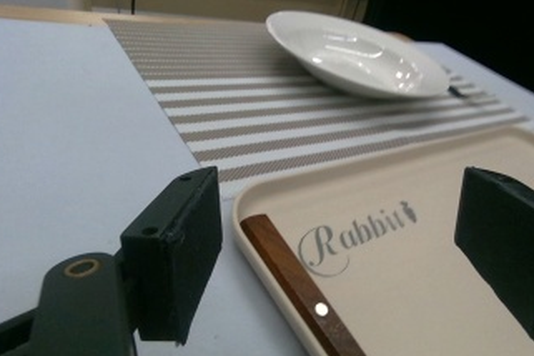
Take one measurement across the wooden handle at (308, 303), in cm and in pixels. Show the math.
Actual size ~ 1.3 cm
Opposite edges: (297, 312), (322, 295)
Size in pixels = sqrt((322 - 297)**2 + (312 - 295)**2) = 30 px
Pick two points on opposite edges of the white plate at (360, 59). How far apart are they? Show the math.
Actual size ~ 19.7 cm
Opposite edges: (268, 29), (447, 88)
Size in pixels = sqrt((447 - 268)**2 + (88 - 29)**2) = 188 px
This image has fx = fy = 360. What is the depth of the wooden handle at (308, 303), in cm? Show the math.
Distance = focal length * actual size / size in pixels = 360 * 1.3 / 30 = 15.6 cm
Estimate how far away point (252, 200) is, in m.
0.209
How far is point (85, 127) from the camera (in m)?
0.234
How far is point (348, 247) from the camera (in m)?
0.209
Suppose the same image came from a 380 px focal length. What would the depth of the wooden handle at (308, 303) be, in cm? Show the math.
Distance = focal length * actual size / size in pixels = 380 * 1.3 / 30 = 16.5 cm
